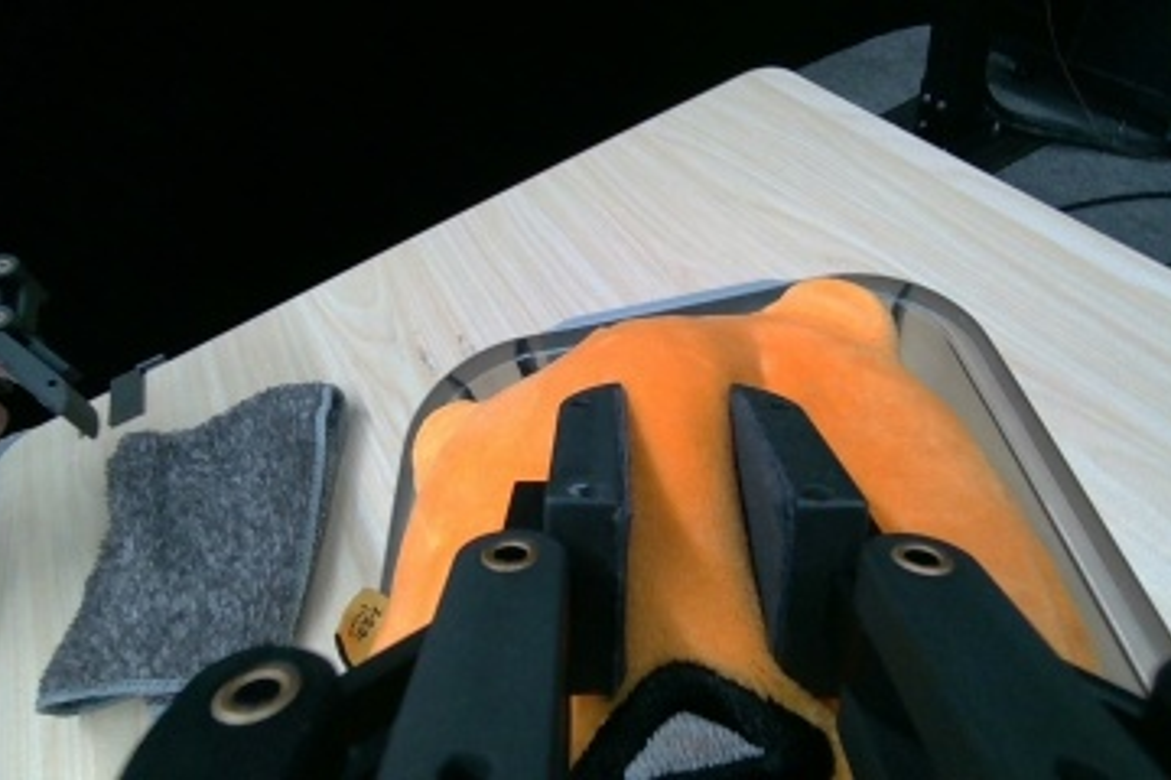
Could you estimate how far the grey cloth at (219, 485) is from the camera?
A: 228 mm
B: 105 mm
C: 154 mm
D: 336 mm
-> D
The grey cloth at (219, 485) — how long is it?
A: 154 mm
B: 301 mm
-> A
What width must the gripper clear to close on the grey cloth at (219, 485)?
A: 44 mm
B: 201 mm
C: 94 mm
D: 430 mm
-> C
